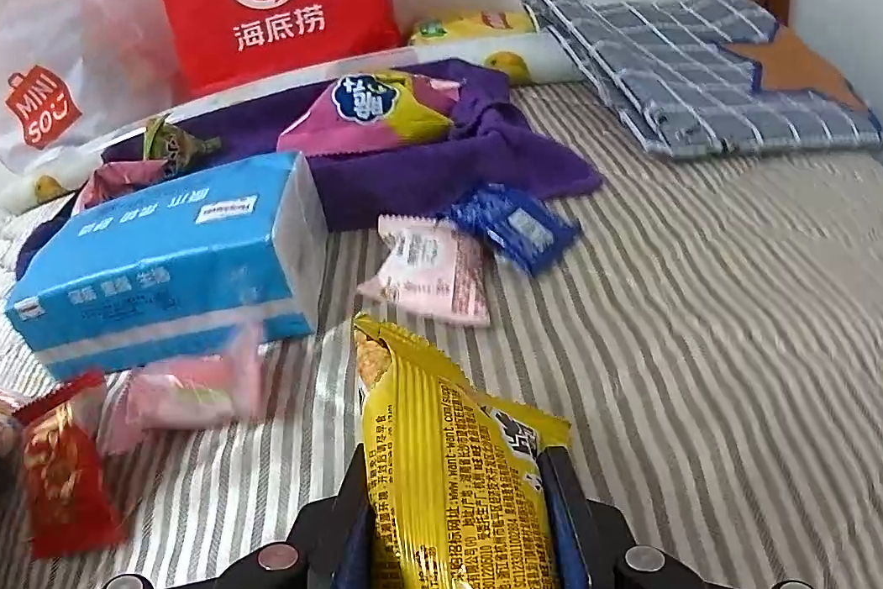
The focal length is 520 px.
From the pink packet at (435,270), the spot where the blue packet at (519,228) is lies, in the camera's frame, 0.038 metres right, 0.022 metres up and 0.021 metres forward.
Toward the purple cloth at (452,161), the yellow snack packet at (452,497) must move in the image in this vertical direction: up.
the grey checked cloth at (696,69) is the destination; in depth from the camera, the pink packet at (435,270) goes farther
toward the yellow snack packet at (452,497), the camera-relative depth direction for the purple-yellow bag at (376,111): closer
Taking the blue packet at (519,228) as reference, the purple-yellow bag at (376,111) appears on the left side in the photo.
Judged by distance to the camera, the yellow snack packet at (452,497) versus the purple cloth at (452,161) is closer.
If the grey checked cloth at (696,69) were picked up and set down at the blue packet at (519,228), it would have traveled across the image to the left.
